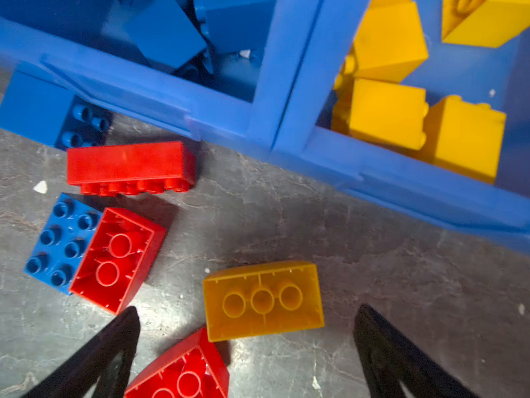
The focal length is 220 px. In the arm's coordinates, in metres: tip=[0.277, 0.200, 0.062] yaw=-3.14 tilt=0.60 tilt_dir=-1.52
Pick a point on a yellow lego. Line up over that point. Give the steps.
Yellow lego: pixel (264, 299)
Going straight down, the gripper lands at: (247, 299)
Error right in the picture ≈ 0.009 m
Error up in the picture ≈ -0.001 m
Picture right, in the arm's axes = (cos(yaw), sin(yaw)) = (cos(-3.14), sin(-3.14)) = (-1.000, -0.002)
Picture up, in the arm's axes = (-sin(yaw), cos(yaw)) = (0.002, -1.000)
Move = error right × picture right + error up × picture up = 0.009 × (-1.000, -0.002) + (-0.001) × (0.002, -1.000) = (-0.009, 0.001) m
Target = tip + move = (0.277, 0.200) + (-0.009, 0.001) = (0.268, 0.201) m
Length of the move = √((-0.009)² + 0.001²) = 0.009 m
Lined up before the move (within 0.02 m)? 0.009 < 0.02, so yes
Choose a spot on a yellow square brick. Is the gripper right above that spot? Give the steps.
Yellow square brick: pixel (383, 116)
Going straight down, the gripper lands at: (247, 299)
Error right in the picture ≈ 0.071 m
Error up in the picture ≈ 0.091 m
Picture right, in the arm's axes = (cos(yaw), sin(yaw)) = (cos(-3.14), sin(-3.14)) = (-1.000, -0.002)
Picture up, in the arm's axes = (-sin(yaw), cos(yaw)) = (0.002, -1.000)
Move = error right × picture right + error up × picture up = 0.071 × (-1.000, -0.002) + 0.091 × (0.002, -1.000) = (-0.071, -0.091) m
Target = tip + move = (0.277, 0.200) + (-0.071, -0.091) = (0.206, 0.109) m
Length of the move = √((-0.071)² + (-0.091)²) = 0.115 m
Lined up (within 0.02 m)? 0.115 ≥ 0.02, so no
